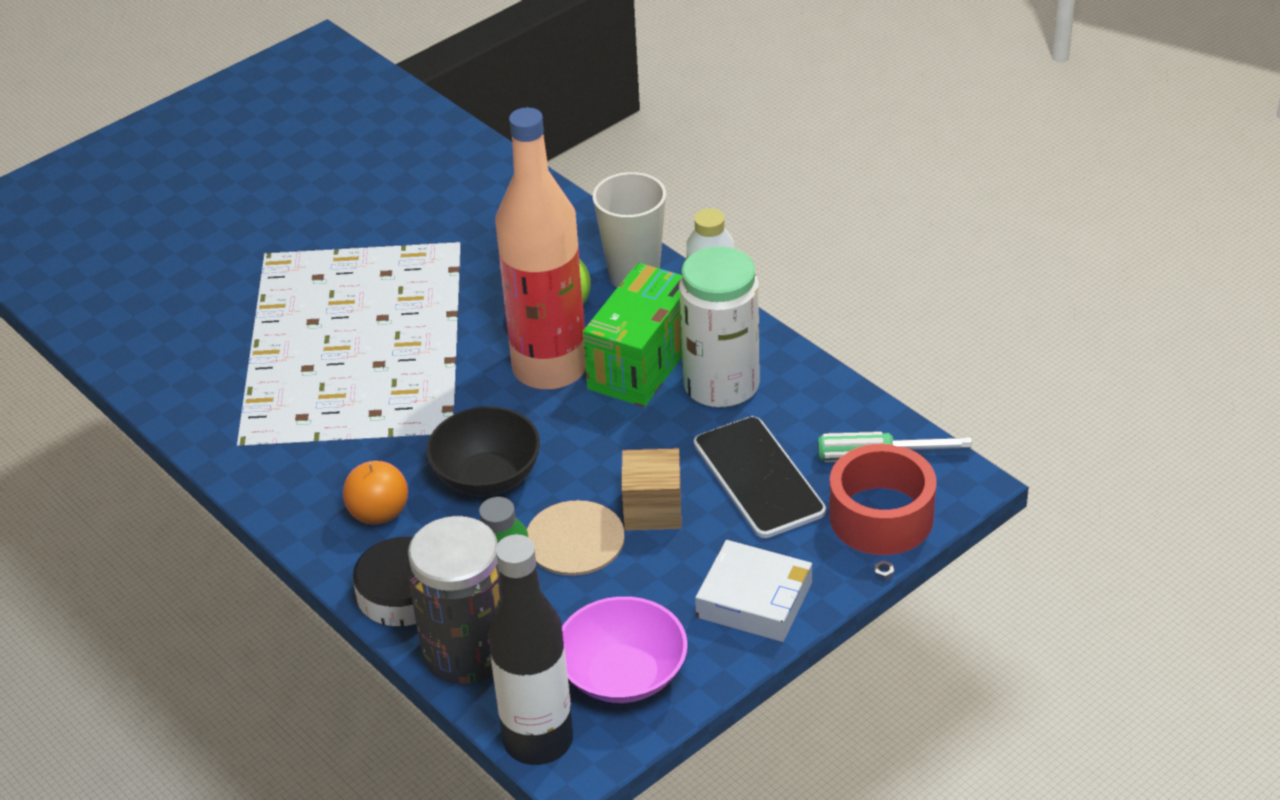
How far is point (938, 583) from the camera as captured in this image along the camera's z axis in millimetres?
2808

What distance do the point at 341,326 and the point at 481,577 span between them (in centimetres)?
52.2

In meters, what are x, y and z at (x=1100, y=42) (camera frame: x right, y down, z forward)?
(0.771, -0.598, 3.684)

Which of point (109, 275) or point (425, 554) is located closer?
point (425, 554)

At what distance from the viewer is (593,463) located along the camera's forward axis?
210.0 cm

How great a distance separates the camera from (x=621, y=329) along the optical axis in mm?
2123

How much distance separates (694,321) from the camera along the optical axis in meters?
2.08

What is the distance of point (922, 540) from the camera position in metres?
2.00

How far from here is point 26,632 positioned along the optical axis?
281.5 centimetres

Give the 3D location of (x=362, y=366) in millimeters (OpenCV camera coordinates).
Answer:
(-280, -34, 2217)

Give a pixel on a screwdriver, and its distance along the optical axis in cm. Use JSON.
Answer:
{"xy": [852, 441], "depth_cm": 207.0}

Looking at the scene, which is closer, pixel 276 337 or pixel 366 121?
pixel 276 337

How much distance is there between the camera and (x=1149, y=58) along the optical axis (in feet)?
11.95

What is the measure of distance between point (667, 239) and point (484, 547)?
5.125ft

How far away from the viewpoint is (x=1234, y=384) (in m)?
3.06

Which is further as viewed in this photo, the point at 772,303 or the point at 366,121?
the point at 772,303

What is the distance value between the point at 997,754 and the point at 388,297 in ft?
3.01

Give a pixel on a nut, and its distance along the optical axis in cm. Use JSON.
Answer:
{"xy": [883, 575], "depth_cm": 196.7}

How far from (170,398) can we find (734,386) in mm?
564
